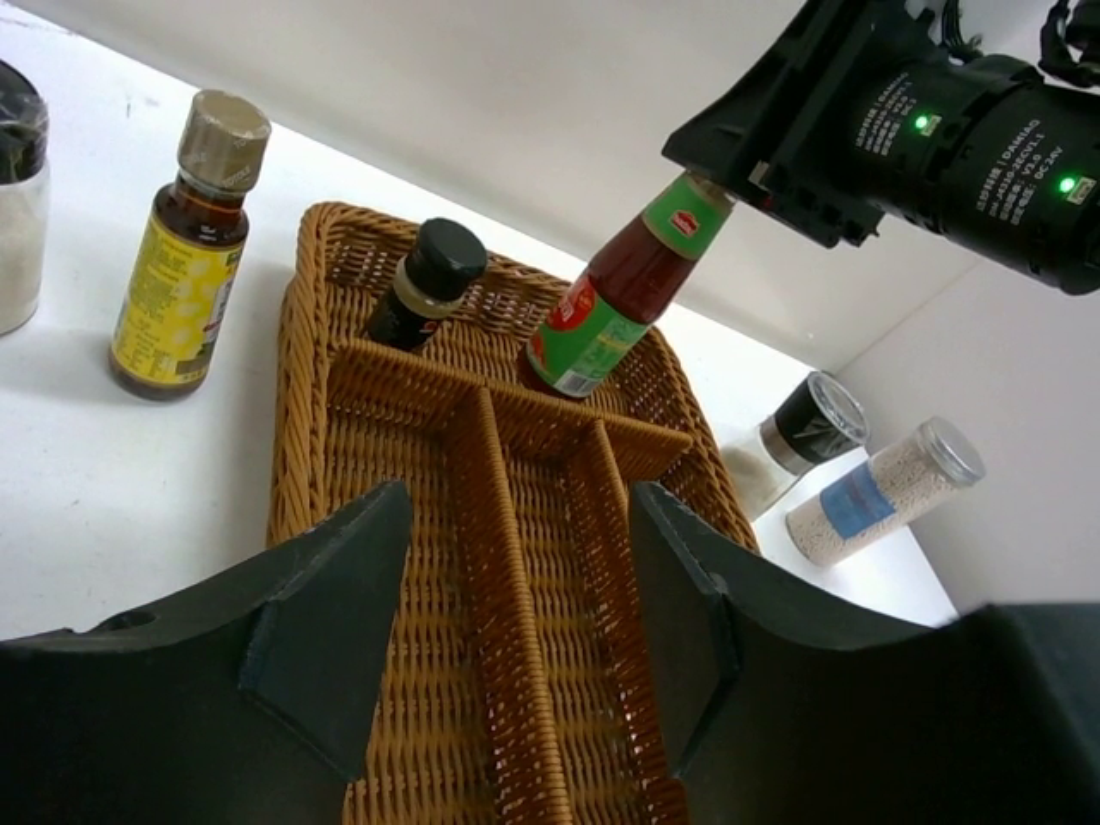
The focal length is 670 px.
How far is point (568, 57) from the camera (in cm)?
56.1
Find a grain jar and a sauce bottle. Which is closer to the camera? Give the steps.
Grain jar: pixel (884, 490), depth ≈ 52.6 cm
Sauce bottle: pixel (602, 318), depth ≈ 38.0 cm
Comparison: 38.0 < 52.6
Closer to the camera: sauce bottle
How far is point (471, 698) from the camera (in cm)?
31.7
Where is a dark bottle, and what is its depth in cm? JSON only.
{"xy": [425, 284], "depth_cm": 35.4}
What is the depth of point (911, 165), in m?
0.243
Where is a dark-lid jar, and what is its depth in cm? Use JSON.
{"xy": [818, 420], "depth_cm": 45.6}
